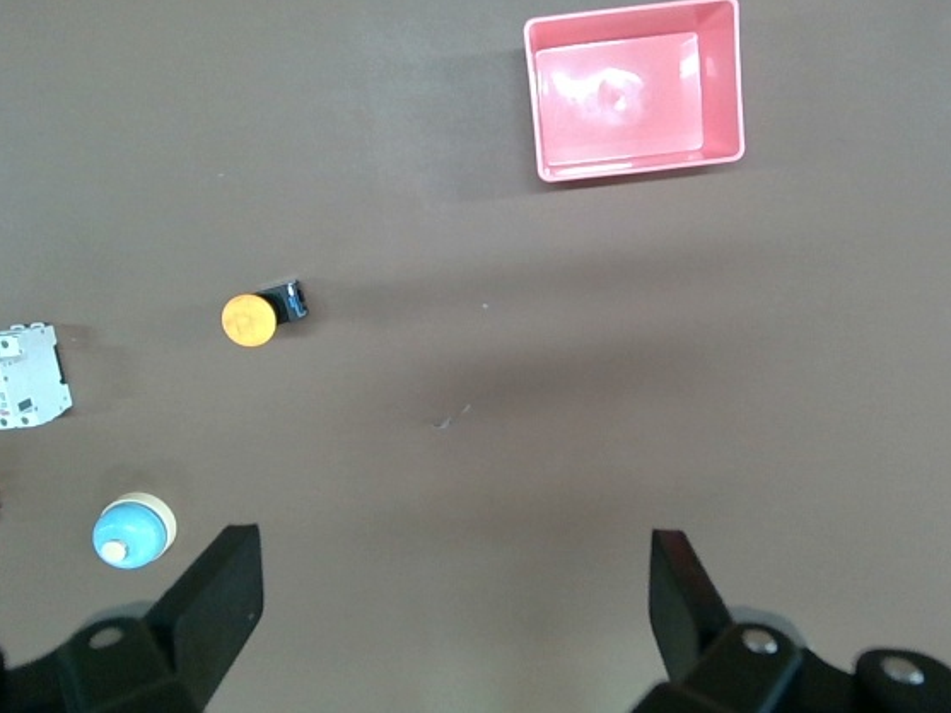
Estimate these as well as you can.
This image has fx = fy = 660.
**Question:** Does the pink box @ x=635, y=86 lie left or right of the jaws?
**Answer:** right

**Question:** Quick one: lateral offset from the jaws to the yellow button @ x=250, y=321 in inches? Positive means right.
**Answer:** -6.8

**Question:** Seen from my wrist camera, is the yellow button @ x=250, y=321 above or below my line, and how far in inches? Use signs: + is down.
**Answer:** -0.5

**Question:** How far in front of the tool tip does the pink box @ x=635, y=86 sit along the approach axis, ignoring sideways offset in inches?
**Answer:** 14.7

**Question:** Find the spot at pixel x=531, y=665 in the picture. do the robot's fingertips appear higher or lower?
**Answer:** higher

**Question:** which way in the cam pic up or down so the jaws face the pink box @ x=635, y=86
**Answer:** up

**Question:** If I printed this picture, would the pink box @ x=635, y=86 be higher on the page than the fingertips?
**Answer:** yes

